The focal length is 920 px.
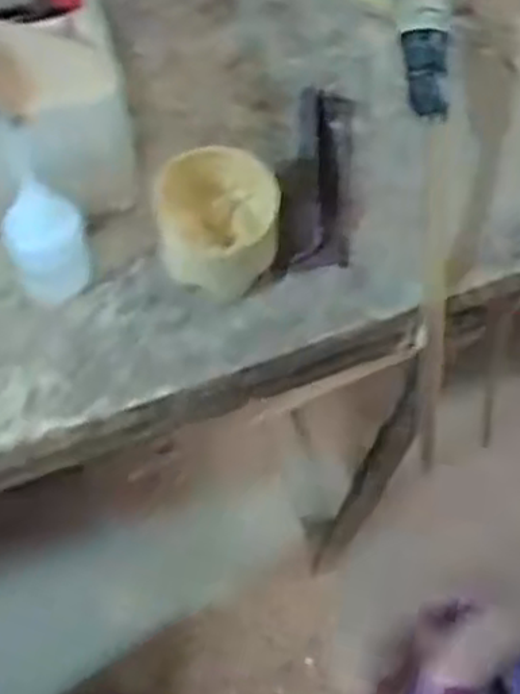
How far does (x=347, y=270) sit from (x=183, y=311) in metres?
0.09

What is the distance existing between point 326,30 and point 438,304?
189mm

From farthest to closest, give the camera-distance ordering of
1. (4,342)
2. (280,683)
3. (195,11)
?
(280,683) → (195,11) → (4,342)

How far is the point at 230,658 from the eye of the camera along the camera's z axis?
3.767 ft

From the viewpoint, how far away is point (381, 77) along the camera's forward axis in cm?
52.6

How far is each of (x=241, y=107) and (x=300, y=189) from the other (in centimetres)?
7.2

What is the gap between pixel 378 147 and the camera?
0.50 meters

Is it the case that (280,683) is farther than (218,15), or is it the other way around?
(280,683)

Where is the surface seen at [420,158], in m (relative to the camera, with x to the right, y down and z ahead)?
(0.088, -0.103, 0.500)

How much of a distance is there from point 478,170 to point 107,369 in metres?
0.23

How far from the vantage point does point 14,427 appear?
42.5 centimetres

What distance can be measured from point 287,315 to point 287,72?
0.520 feet

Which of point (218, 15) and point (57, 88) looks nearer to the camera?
point (57, 88)

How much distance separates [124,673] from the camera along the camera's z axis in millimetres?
1124

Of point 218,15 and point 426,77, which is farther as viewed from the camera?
point 218,15

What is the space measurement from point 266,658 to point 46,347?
0.81 metres

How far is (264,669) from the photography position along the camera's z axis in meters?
1.15

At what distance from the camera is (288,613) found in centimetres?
117.5

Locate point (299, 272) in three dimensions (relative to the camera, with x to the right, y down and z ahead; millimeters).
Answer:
(20, -38, 464)

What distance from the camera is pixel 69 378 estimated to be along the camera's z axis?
1.439ft

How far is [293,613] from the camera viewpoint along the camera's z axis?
117.5 centimetres

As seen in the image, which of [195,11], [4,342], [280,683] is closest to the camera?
[4,342]

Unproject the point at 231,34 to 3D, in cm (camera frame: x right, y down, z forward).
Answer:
(-1.6, -18.3, 53.8)
